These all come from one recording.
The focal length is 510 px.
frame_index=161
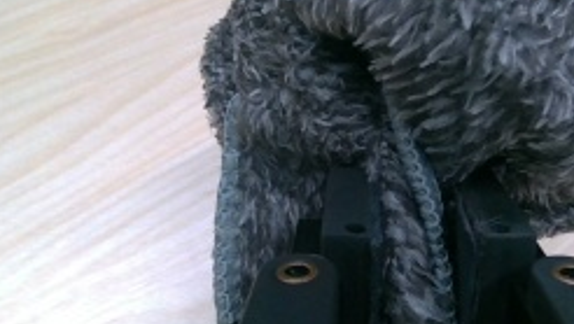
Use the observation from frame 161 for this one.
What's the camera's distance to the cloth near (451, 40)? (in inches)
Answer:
approximately 2.9 in
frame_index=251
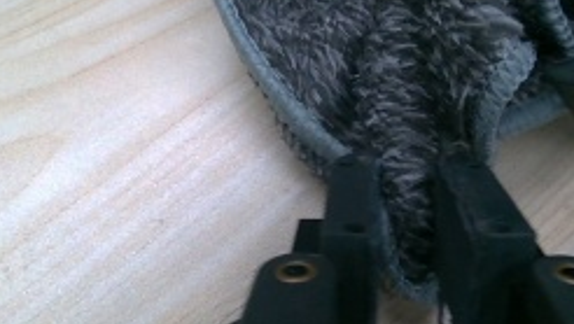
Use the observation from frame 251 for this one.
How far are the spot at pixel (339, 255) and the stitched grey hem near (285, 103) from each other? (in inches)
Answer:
approximately 1.5 in
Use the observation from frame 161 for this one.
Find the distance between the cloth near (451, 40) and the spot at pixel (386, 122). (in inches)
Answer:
approximately 0.8 in
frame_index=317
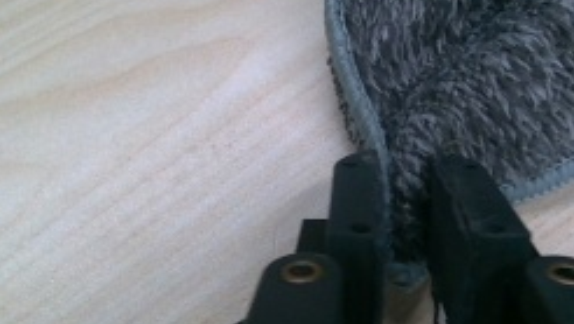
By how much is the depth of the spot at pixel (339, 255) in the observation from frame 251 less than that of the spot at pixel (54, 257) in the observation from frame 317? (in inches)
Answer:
2.0 in
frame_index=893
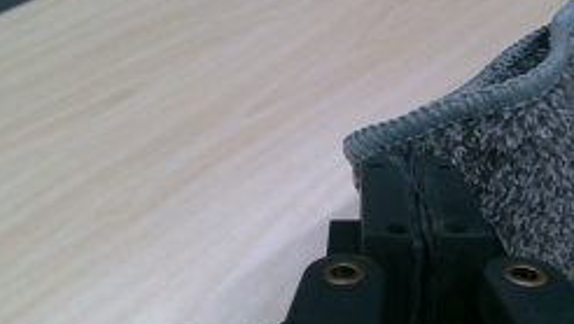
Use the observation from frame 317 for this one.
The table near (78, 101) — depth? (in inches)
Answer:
approximately 5.4 in
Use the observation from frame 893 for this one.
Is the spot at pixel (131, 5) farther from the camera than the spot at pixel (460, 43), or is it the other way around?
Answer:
the spot at pixel (131, 5)
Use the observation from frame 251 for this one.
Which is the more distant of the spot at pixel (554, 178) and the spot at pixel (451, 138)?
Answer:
the spot at pixel (554, 178)
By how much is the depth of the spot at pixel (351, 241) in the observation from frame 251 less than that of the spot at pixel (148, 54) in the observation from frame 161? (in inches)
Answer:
7.7 in
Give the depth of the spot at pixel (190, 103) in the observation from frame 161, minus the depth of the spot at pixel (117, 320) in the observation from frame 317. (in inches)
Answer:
5.2 in
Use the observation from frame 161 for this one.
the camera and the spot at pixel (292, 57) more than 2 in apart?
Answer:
yes
